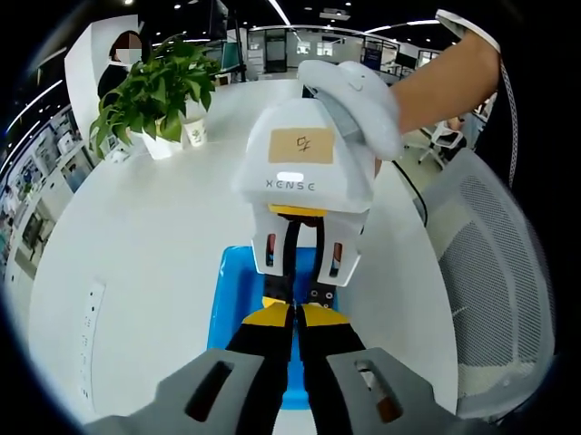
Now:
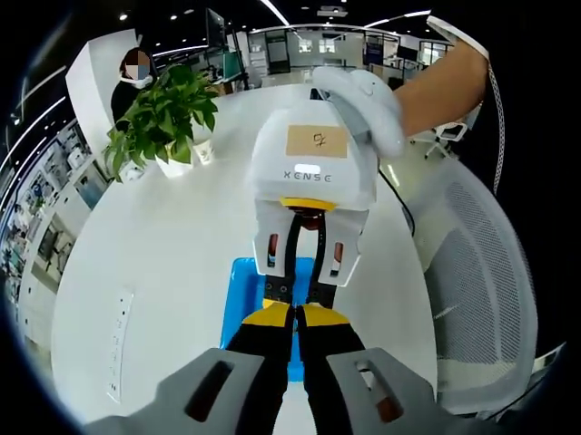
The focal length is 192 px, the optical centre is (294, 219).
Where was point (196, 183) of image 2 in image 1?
[184, 165]
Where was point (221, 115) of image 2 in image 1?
[216, 101]
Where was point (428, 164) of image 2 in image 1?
[424, 168]
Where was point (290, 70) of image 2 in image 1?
[286, 70]
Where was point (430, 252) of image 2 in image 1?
[445, 246]
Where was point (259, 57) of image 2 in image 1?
[256, 55]
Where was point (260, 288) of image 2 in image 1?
[257, 284]
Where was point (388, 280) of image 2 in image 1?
[406, 276]
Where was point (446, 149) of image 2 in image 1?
[439, 156]
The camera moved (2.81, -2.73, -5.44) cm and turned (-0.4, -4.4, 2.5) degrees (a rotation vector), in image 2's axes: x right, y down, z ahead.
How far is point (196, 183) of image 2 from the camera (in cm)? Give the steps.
In image 1: (184, 165)
Lens distortion: too large to triangulate
Depth ≈ 49.2 cm
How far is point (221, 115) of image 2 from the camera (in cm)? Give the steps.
In image 1: (216, 101)
Lens distortion: too large to triangulate
Depth ≈ 89.6 cm
